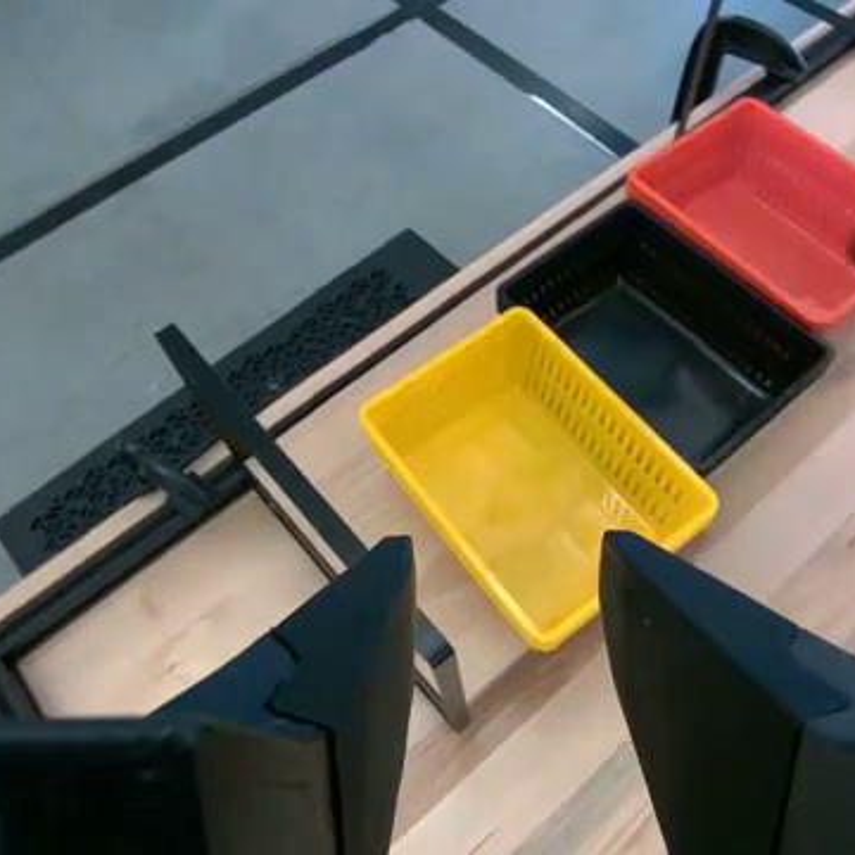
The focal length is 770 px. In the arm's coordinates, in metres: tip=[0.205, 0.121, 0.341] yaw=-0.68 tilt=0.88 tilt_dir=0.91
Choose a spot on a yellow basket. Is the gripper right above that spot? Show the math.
Yellow basket: pixel (535, 485)
Where the gripper would land: (472, 804)
Error right in the picture ≈ 0.041 m
Error up in the picture ≈ 0.163 m
Picture right, in the arm's axes = (cos(yaw), sin(yaw)) = (cos(-0.68), sin(-0.68)) = (0.778, -0.629)
Picture up, in the arm's axes = (-sin(yaw), cos(yaw)) = (0.629, 0.778)
Move = error right × picture right + error up × picture up = 0.041 × (0.778, -0.629) + 0.163 × (0.629, 0.778) = (0.134, 0.101) m
Target = tip + move = (0.205, 0.121) + (0.134, 0.101) = (0.339, 0.222) m
Length of the move = √(0.134² + 0.101²) = 0.168 m
Lined up (within 0.02 m)? 0.168 ≥ 0.02, so no
